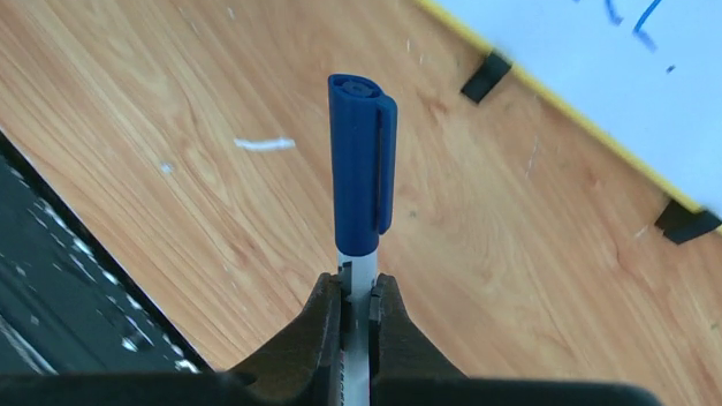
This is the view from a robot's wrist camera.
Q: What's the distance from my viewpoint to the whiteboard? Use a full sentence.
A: Judging by eye, the whiteboard is 21.9 cm from the camera.
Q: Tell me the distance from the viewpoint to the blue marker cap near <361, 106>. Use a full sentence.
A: Measured from the camera, the blue marker cap near <361, 106> is 9.7 cm away.
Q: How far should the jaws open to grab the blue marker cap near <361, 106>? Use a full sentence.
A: A grasp on the blue marker cap near <361, 106> requires a jaw opening of about 1.3 cm.
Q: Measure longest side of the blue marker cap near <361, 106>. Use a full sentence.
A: Judging from the image, the blue marker cap near <361, 106> is about 4.0 cm long.
